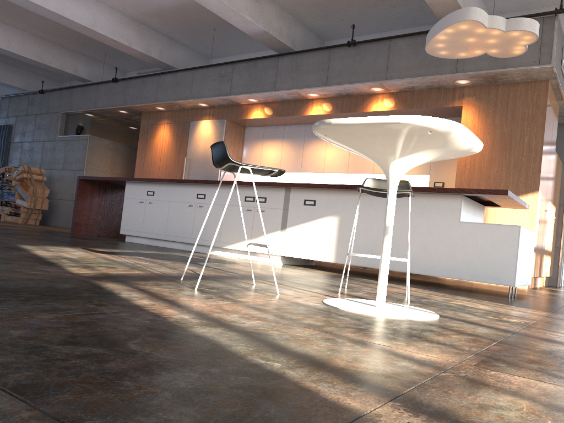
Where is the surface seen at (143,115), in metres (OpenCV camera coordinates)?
(-3.51, -2.34, 10.73)

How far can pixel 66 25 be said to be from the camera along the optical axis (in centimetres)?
820

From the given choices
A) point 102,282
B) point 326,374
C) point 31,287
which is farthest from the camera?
point 102,282

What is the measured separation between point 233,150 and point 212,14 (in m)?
2.47

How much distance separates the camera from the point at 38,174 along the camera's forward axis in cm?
1124

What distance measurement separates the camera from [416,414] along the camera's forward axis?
0.99 m

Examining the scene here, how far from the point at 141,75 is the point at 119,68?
2.37 metres

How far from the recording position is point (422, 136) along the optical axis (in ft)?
7.63

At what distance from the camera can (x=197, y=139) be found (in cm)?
964

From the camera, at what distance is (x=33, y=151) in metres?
12.2

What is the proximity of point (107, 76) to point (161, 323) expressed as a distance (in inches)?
457

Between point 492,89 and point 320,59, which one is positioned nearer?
point 492,89

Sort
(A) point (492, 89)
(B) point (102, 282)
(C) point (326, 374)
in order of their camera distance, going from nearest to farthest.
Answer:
(C) point (326, 374) → (B) point (102, 282) → (A) point (492, 89)

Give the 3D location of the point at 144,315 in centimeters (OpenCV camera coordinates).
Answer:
(-56, 33, 173)

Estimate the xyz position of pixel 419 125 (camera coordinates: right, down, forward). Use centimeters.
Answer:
(54, -44, 224)

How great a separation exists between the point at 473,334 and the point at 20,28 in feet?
36.3

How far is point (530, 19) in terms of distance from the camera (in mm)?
4904

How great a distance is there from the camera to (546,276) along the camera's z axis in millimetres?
7388

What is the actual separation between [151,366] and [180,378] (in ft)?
0.34

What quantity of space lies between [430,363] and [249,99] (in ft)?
25.7

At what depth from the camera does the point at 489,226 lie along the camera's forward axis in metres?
4.50

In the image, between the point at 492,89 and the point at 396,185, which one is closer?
the point at 396,185

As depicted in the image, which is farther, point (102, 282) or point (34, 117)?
point (34, 117)
